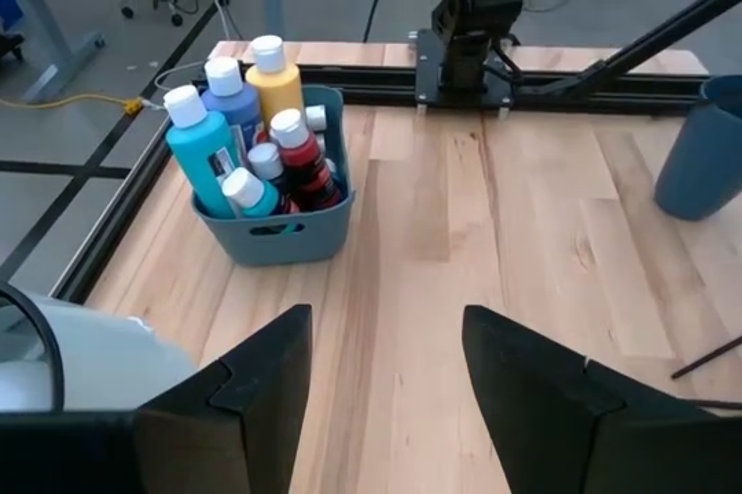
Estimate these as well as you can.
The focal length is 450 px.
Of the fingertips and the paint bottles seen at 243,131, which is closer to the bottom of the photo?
The fingertips
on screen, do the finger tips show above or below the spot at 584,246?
Below
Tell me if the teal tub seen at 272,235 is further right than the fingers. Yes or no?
No
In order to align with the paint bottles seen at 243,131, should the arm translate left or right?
Left
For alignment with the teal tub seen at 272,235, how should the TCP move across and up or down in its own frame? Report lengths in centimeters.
Left: 8 cm, down: 6 cm
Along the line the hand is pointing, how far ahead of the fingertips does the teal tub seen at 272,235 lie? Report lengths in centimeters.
About 27 cm
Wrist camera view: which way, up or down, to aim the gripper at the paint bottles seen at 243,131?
Up
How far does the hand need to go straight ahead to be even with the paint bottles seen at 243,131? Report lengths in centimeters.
About 30 cm
